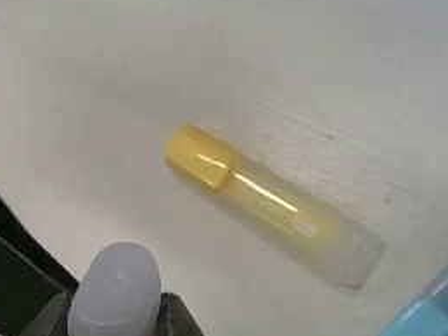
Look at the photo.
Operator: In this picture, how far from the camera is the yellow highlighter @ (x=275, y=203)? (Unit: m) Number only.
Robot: 0.284
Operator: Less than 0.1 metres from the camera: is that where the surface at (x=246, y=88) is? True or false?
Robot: False.
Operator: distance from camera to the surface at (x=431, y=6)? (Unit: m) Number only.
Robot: 0.284
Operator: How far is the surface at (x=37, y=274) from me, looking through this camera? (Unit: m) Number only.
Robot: 0.165
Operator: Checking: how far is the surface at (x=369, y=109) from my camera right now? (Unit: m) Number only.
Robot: 0.287
